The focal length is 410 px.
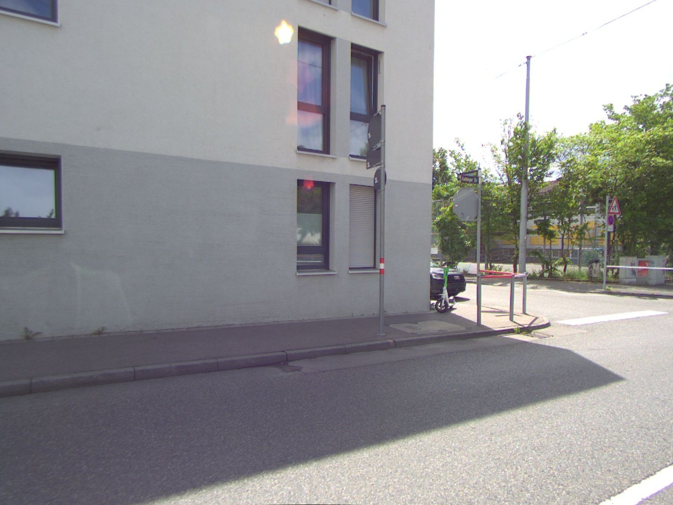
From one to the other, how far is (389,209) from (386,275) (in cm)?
141

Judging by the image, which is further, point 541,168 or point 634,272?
point 634,272

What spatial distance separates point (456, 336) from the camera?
7708 mm

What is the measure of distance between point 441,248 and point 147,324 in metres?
22.0

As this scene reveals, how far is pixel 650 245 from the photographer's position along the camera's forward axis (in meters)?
25.3

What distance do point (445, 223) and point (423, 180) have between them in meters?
16.9

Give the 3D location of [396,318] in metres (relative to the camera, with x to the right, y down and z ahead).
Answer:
(1.20, 1.29, 8.49)

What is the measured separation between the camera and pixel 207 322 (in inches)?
280

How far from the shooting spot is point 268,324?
732 cm

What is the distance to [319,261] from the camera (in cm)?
865

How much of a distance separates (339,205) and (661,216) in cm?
2115

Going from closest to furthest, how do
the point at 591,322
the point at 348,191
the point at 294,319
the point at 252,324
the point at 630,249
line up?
1. the point at 252,324
2. the point at 294,319
3. the point at 348,191
4. the point at 591,322
5. the point at 630,249

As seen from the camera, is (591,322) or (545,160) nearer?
(591,322)

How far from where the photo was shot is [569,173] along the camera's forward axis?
2105cm

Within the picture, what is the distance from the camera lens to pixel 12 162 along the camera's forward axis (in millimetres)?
5998

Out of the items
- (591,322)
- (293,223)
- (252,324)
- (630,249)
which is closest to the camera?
(252,324)

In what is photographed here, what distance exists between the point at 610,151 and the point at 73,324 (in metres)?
23.2

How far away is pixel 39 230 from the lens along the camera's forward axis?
226 inches

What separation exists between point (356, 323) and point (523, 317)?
165 inches

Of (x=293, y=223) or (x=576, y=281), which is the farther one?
(x=576, y=281)

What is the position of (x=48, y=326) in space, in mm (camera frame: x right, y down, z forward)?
(-4195, 1037, 5800)

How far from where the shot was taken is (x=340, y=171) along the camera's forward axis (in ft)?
28.2

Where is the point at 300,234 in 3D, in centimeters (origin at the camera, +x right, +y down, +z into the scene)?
(-74, -36, 847)
